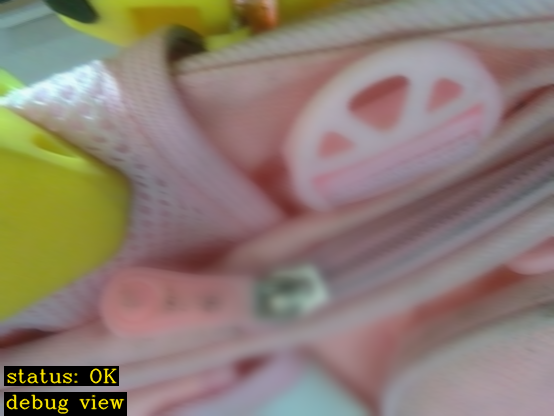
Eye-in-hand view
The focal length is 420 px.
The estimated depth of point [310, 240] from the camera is 0.088m.
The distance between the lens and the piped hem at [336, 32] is 0.059m.
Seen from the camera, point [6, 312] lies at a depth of 0.056m.
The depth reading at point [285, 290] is 0.084m.
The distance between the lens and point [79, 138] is 0.064m.
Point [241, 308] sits 0.083m from the camera.
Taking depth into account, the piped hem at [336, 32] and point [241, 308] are 0.053m apart.
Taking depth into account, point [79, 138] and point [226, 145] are 0.024m apart.
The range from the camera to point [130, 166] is 0.069m.
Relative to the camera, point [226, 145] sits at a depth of 0.074m.
